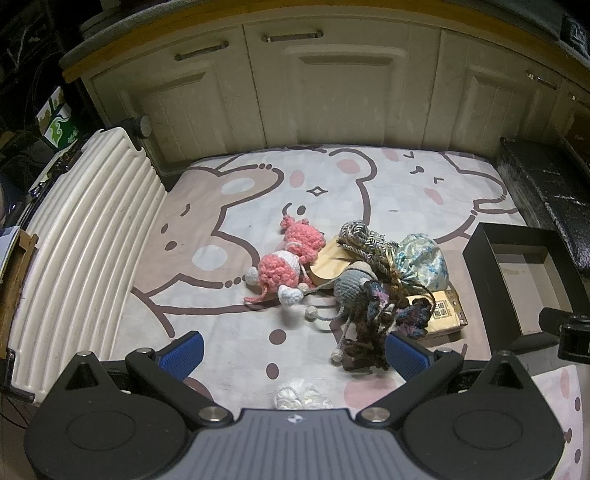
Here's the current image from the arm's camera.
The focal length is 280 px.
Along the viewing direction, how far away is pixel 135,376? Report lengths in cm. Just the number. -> 7.7
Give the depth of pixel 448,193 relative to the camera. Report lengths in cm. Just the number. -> 45.5
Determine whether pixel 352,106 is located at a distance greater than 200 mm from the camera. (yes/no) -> Yes.
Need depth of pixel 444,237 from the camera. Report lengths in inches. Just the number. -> 15.7
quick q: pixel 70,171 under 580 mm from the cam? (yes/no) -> Yes.
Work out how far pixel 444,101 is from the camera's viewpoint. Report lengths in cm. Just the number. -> 42.6
